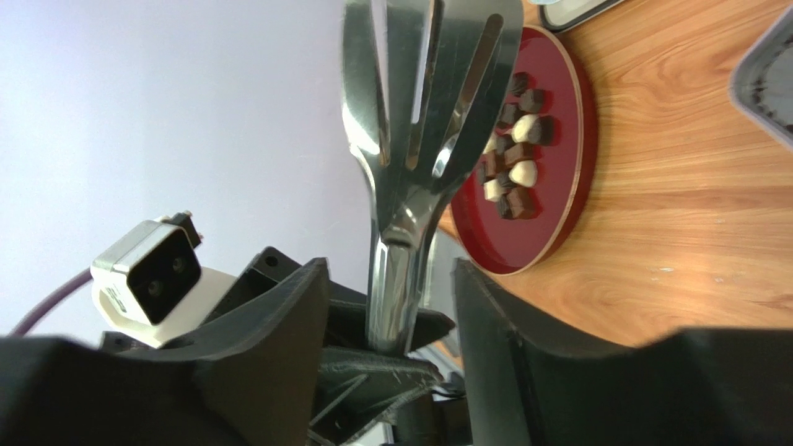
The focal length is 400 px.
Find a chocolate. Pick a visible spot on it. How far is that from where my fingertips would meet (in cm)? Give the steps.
Where the fingertips would meet: pixel (389, 267), depth ≈ 14.9 cm
Chocolate: pixel (518, 152), depth ≈ 47.0 cm
Forward = object depth - fingertip depth = 47.0 - 14.9 = 32.1 cm
Right of the fingertips ≈ 15.1 cm
Down from the fingertips ≈ -9.8 cm
Distance = √(forward² + right² + down²) = √(32.1² + 15.1² + (-9.8)²) = 36.8 cm
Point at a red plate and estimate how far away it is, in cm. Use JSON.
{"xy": [508, 243], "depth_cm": 52.1}
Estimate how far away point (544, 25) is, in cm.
43.2
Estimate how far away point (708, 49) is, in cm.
28.1
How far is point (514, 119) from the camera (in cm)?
48.3
